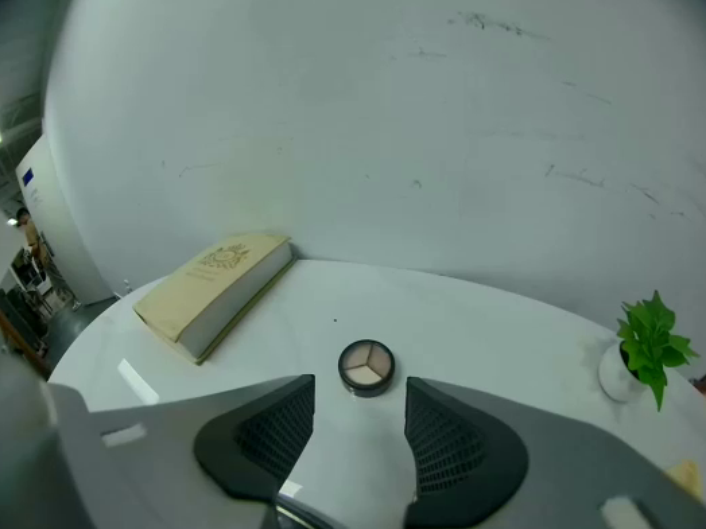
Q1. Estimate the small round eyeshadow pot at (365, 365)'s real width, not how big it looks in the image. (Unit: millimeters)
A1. 47 millimeters.

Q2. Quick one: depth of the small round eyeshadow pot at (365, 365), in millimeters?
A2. 171 millimeters.

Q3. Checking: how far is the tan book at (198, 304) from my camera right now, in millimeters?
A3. 195 millimeters.

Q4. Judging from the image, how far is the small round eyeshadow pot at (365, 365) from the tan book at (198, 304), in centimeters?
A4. 19.4 centimeters.

